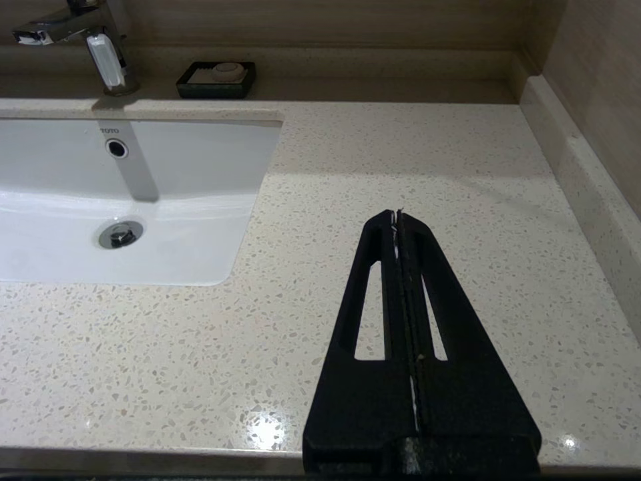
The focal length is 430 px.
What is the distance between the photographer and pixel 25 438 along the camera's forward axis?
0.917 ft

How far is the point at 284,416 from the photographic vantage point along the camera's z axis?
272mm

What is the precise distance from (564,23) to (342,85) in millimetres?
289

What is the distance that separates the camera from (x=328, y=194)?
434 mm

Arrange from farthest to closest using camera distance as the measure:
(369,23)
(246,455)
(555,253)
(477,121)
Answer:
(369,23) > (477,121) > (555,253) > (246,455)

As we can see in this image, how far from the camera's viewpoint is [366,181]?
44.6 cm

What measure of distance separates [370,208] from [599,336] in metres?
0.220

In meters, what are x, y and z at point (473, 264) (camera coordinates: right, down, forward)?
(0.129, 0.021, 0.351)

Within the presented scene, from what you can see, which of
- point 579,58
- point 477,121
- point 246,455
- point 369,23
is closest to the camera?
point 246,455

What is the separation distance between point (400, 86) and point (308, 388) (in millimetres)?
463

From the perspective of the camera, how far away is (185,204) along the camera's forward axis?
0.651 m

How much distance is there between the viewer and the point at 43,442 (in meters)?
0.276

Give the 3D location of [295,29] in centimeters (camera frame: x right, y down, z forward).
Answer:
(-3.4, -30.2, 61.9)

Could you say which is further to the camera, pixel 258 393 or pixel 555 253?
pixel 555 253

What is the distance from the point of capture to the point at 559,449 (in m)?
0.240

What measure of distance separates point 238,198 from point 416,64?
0.326 meters

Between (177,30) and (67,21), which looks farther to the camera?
(177,30)

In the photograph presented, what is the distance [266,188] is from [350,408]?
0.393 meters

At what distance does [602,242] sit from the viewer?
0.337 meters

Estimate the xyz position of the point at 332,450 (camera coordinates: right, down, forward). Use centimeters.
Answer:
(0.2, 3.2, 6.6)

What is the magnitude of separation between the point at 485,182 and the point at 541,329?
0.180 m

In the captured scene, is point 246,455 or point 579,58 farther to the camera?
point 579,58

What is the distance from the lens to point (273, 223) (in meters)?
0.410
